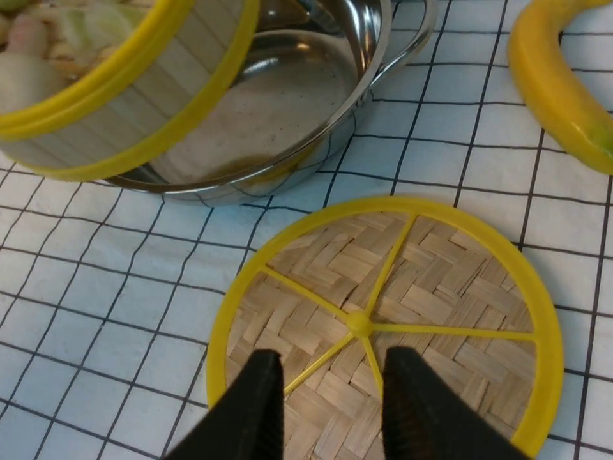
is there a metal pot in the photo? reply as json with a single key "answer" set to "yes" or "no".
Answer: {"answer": "yes"}
How far does the surface at (x=469, y=278) lie from the point of view of this shot in m? A rough figure will do.
Answer: 0.36 m
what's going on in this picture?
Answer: a dark gripper reaches over a round woven lid with a yellow rim on a white checked cloth, with a tilted yellow-rimmed basket of items resting on a shiny metal pot and a banana nearby.
How do the surface at (x=7, y=266) and the flat woven lid at pixel (x=440, y=287) compare, which is closer to the camera?
Answer: the flat woven lid at pixel (x=440, y=287)
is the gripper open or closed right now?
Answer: the gripper looks open, with a gap between its two dark fingers.
